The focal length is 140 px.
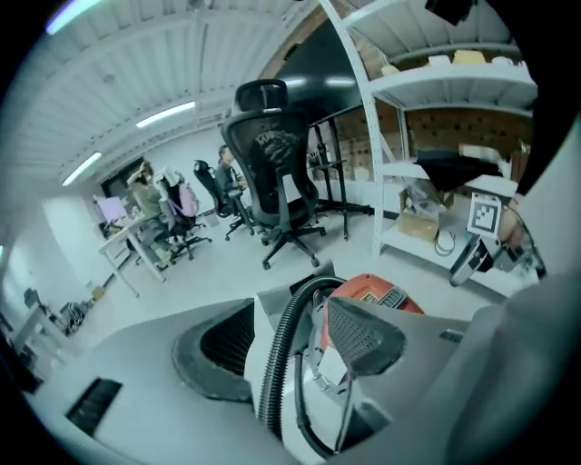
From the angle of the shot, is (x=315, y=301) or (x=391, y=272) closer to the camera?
(x=315, y=301)

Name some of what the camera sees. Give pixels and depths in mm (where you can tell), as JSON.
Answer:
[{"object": "hose", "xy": [278, 363]}, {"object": "black office chair", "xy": [271, 173], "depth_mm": 756}]

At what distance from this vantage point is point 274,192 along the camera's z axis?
811 mm

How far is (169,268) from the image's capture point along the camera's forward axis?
59.66 inches

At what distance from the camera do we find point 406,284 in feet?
2.066

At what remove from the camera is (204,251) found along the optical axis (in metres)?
1.699

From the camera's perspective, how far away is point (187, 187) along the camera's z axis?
1.491m

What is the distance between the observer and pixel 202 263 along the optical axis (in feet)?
4.651

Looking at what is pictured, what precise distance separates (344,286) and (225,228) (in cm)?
240.4

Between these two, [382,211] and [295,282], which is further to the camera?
[382,211]

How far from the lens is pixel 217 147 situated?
3.692 metres

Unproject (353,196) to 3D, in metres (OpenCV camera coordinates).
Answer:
(0.754, -0.424, 1.560)

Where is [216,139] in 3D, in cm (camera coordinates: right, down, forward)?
(-242.0, -296.5, 359.9)

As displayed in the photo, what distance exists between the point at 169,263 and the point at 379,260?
2.551m

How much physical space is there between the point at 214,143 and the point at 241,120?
173.92 inches

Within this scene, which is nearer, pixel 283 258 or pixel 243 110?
pixel 243 110

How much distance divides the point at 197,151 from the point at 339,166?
4.413 metres

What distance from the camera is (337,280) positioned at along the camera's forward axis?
387 millimetres
